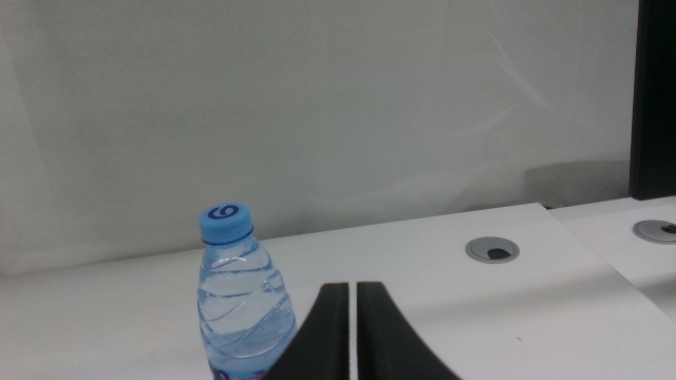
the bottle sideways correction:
6.0 cm to the left
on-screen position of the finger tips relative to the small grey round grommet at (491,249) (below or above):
below
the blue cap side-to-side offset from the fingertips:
7.0 cm to the left
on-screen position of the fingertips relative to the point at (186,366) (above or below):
above
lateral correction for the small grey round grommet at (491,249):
right
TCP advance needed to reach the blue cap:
14.9 cm
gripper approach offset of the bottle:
14.3 cm
